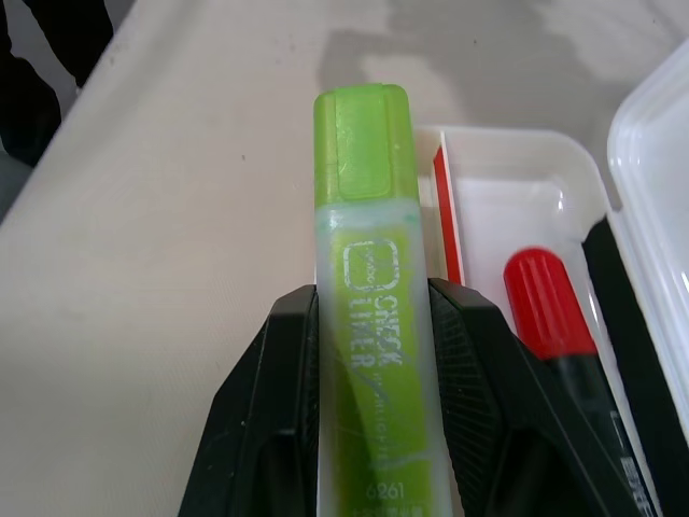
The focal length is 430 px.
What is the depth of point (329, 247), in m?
0.09
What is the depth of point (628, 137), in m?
0.14
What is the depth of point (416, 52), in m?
0.21
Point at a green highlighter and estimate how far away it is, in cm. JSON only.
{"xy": [383, 463], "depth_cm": 7.7}
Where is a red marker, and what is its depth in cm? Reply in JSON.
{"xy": [549, 318], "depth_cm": 12.7}
